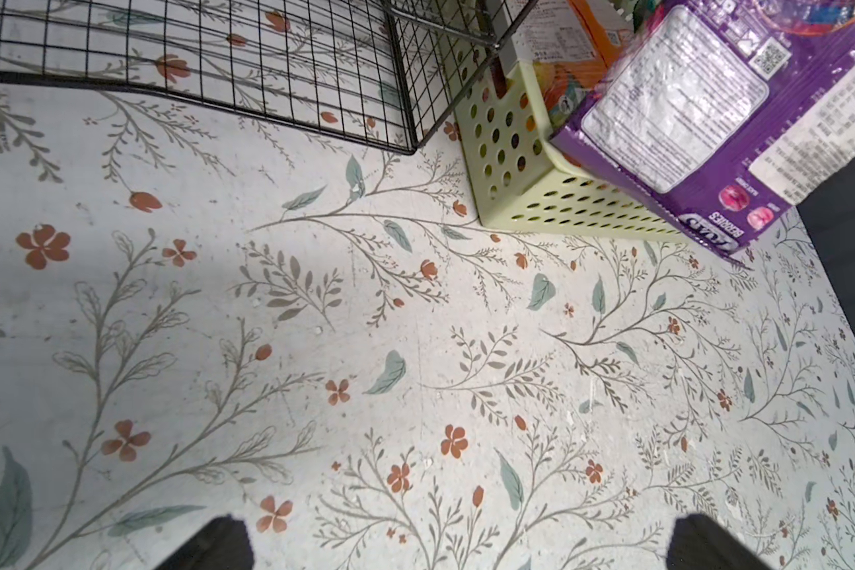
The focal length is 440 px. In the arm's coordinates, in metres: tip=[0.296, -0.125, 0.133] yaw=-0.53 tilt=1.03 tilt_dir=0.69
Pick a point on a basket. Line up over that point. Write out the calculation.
Basket: pixel (535, 193)
Where the gripper would land: (311, 531)
Offset right in the image ≈ 0.095 m
Offset up in the image ≈ 0.166 m
Image right, in the arm's axes = (cos(yaw), sin(yaw)) = (cos(-0.53), sin(-0.53)) = (0.863, -0.506)
Image up, in the arm's axes = (-sin(yaw), cos(yaw)) = (0.506, 0.863)
Move = offset right × image right + offset up × image up = 0.095 × (0.863, -0.506) + 0.166 × (0.506, 0.863) = (0.166, 0.095) m
Goal = tip + move = (0.296, -0.125) + (0.166, 0.095) = (0.462, -0.030) m
Length of the move = √(0.166² + 0.095²) = 0.191 m
Lined up already (within 0.02 m)? 0.191 ≥ 0.02, so no
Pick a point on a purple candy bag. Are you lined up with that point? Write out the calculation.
Purple candy bag: pixel (817, 19)
Where the gripper would land: (311, 531)
Offset right in the image ≈ 0.144 m
Offset up in the image ≈ 0.183 m
Image right, in the arm's axes = (cos(yaw), sin(yaw)) = (cos(-0.53), sin(-0.53)) = (0.863, -0.506)
Image up, in the arm's axes = (-sin(yaw), cos(yaw)) = (0.506, 0.863)
Move = offset right × image right + offset up × image up = 0.144 × (0.863, -0.506) + 0.183 × (0.506, 0.863) = (0.217, 0.085) m
Goal = tip + move = (0.296, -0.125) + (0.217, 0.085) = (0.513, -0.040) m
Length of the move = √(0.217² + 0.085²) = 0.233 m
Lined up (within 0.02 m)? 0.233 ≥ 0.02, so no
